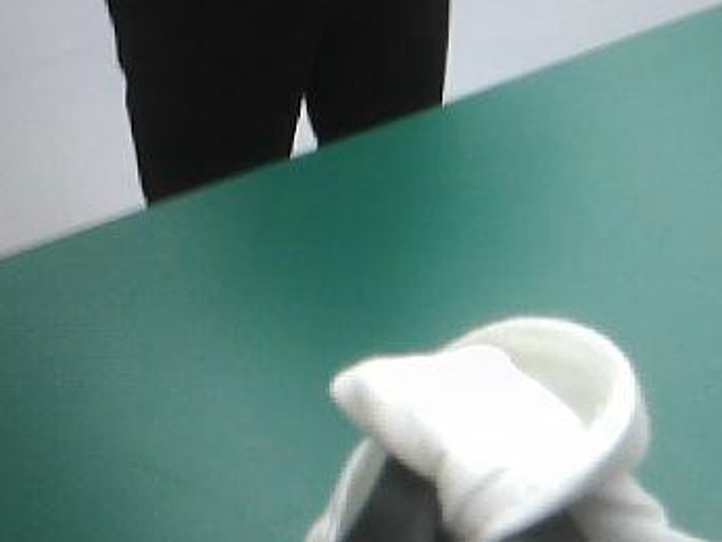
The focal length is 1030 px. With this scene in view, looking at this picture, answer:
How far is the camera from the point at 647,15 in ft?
7.89

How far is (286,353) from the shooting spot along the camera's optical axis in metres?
0.70

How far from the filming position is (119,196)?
2166mm

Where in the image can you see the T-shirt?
(503, 411)

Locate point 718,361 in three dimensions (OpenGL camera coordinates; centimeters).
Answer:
(23.2, -5.9, -65.2)

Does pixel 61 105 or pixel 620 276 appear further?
pixel 61 105

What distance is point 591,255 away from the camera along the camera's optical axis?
73.4cm

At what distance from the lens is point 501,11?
247.1 cm

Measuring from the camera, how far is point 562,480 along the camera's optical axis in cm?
10.2

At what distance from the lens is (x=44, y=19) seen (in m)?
2.71

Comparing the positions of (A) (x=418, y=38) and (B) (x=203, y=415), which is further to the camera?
(A) (x=418, y=38)

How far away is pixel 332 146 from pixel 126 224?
0.17 meters

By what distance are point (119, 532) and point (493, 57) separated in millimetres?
1884

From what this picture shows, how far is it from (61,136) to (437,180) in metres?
1.70

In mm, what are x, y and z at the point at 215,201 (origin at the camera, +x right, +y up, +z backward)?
(-112, 55, -820)

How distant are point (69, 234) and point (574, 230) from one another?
381mm

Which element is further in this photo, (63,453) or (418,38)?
(418,38)

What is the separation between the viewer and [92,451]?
662 mm
